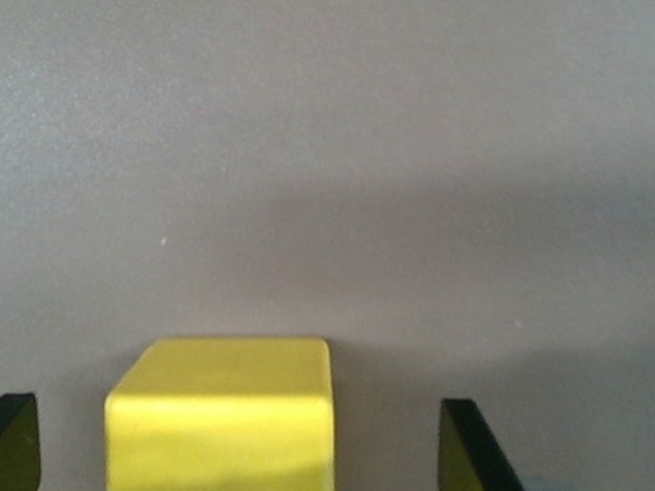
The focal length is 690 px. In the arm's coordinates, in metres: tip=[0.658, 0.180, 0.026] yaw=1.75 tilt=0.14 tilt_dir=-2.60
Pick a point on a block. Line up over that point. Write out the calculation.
Block: pixel (219, 465)
Going straight down, the gripper lands at: (245, 415)
Gap right in the image ≈ -0.004 m
Gap up in the image ≈ -0.004 m
Image right, in the arm's axes = (cos(yaw), sin(yaw)) = (cos(1.75), sin(1.75)) = (-0.178, 0.984)
Image up, in the arm's axes = (-sin(yaw), cos(yaw)) = (-0.984, -0.178)
Move = gap right × image right + gap up × image up = -0.004 × (-0.178, 0.984) + (-0.004) × (-0.984, -0.178) = (0.005, -0.003) m
Goal = tip + move = (0.658, 0.180) + (0.005, -0.003) = (0.663, 0.177) m
Length of the move = √(0.005² + (-0.003)²) = 0.006 m
Lined up to begin with (within 0.02 m)? 0.006 < 0.02, so yes
